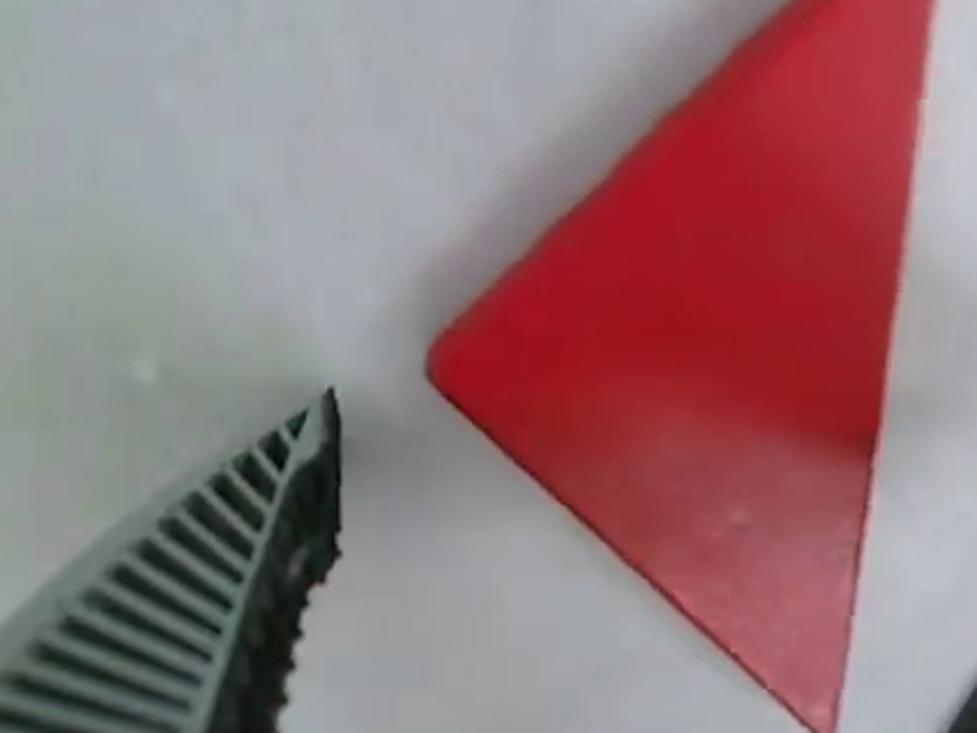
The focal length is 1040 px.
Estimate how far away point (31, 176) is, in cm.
11.8
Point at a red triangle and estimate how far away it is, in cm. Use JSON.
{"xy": [722, 316], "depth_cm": 11.7}
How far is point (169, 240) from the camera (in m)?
0.120
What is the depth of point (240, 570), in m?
0.096
